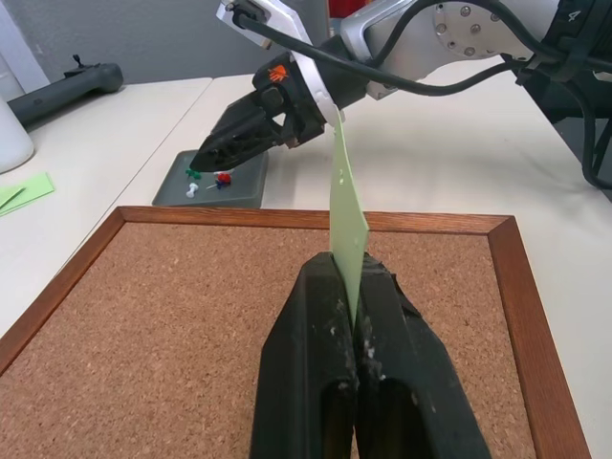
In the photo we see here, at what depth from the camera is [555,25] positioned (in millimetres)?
209

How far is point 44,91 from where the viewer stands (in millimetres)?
547

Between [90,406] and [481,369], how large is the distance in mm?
187

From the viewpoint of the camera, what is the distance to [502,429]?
150 mm

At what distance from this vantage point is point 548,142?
0.333m

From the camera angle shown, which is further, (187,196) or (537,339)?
(187,196)

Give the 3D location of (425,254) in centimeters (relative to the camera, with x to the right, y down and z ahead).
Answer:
(7.2, 1.4, 22.8)

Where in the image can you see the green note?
(346, 205)

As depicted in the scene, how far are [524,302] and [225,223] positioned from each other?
0.635ft

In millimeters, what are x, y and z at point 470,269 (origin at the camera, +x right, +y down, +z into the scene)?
(95, 22, 215)

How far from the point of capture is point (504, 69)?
0.800 feet

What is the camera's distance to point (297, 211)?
269 millimetres

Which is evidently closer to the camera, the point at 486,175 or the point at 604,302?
the point at 604,302

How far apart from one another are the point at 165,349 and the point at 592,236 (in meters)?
0.271

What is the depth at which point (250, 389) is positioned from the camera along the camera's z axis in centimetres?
17.7

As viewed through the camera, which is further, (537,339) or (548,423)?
(537,339)

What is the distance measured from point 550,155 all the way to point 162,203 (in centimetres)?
33.3

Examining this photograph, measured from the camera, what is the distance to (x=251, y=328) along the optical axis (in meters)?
0.203
